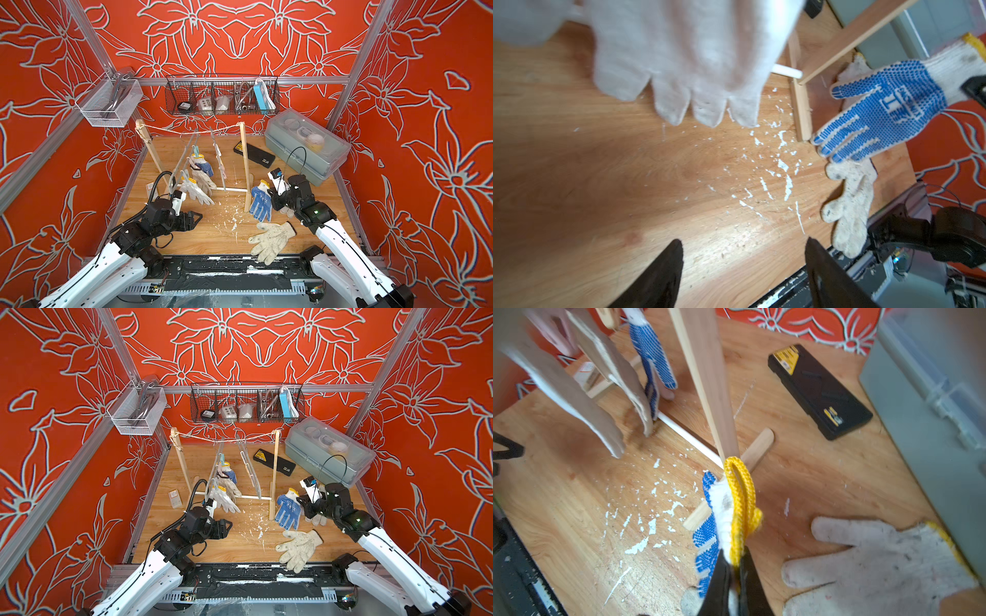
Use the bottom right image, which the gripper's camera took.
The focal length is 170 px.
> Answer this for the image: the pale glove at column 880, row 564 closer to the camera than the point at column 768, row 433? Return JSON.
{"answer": true}
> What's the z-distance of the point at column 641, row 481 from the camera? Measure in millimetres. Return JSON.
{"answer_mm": 329}
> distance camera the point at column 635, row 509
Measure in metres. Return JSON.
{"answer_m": 0.31}
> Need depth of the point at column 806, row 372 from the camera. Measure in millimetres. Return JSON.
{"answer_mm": 380}
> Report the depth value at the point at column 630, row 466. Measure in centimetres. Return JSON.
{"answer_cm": 35}
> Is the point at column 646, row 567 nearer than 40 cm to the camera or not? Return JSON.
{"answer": true}
